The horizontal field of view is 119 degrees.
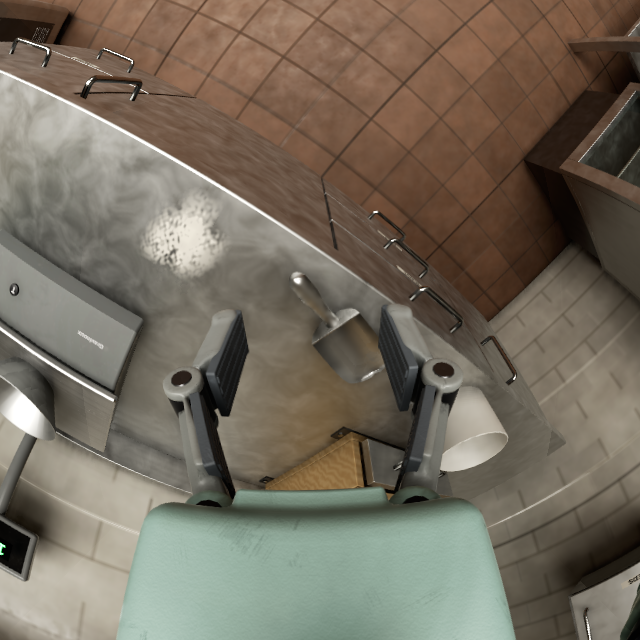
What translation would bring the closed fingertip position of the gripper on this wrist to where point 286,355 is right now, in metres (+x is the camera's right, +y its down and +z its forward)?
(-0.046, 0.043, 0.312)

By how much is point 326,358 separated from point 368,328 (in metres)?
0.068

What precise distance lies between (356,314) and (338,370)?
0.310 ft

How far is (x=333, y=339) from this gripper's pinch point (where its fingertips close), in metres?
0.283

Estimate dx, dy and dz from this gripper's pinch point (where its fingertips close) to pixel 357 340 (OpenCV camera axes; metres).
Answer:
(0.056, 0.019, 0.293)

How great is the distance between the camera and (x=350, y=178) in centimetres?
110.2

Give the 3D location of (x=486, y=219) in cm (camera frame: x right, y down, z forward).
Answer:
(75.5, -45.6, 120.1)

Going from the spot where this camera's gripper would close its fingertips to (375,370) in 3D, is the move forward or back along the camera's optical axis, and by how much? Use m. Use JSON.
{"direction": "forward", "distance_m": 0.335}

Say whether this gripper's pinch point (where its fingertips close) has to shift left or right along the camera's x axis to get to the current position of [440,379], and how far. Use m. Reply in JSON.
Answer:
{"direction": "right", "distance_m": 0.043}

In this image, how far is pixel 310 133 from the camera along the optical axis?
990 mm

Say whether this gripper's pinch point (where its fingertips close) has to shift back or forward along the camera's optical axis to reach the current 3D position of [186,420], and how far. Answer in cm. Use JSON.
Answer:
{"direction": "back", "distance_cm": 5.2}

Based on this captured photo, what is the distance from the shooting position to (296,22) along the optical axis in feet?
2.349

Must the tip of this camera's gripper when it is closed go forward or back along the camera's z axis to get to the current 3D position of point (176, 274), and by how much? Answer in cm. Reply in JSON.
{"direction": "forward", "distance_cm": 22.3}

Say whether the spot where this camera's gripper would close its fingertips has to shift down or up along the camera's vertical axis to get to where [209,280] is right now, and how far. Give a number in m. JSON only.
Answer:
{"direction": "up", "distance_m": 0.059}

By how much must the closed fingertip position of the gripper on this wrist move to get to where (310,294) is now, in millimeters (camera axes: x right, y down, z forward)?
(-7, -38, 208)

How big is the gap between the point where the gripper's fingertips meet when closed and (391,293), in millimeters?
301

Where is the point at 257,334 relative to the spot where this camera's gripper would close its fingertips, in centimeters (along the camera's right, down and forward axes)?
(-8.4, 1.1, 28.6)

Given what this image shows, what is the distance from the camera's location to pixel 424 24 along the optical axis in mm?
706

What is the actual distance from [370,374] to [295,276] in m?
0.219

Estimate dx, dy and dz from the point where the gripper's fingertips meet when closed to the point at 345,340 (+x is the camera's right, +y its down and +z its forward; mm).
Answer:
(39, 19, 292)
